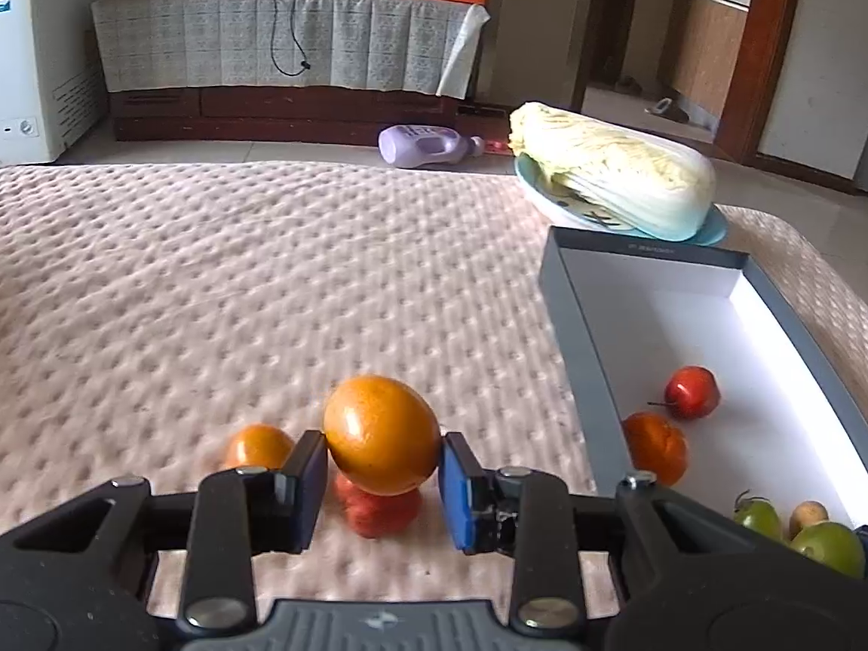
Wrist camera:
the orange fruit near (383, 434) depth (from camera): 0.14 m
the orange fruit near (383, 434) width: 0.03 m
